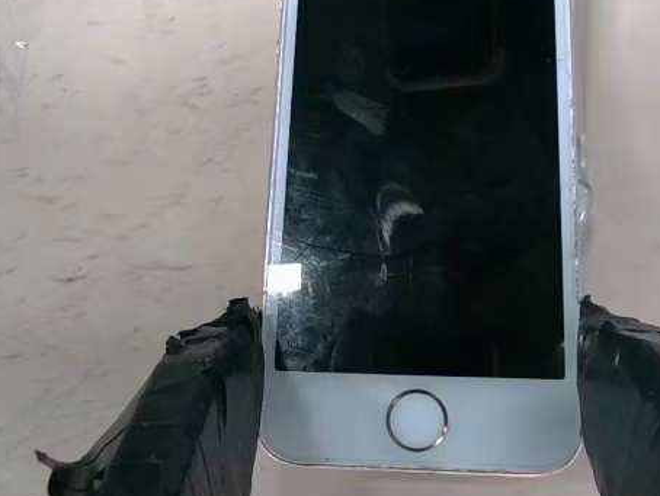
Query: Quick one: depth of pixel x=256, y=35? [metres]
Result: About 0.129 metres from the camera.
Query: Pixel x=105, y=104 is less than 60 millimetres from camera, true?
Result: no
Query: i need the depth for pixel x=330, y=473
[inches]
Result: Somewhere near 4.4 inches.
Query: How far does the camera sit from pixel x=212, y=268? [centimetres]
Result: Estimated at 12.2 centimetres.
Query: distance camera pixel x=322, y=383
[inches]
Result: I'd say 3.8 inches.
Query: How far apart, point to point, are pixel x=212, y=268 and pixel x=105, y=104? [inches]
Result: approx 1.8 inches
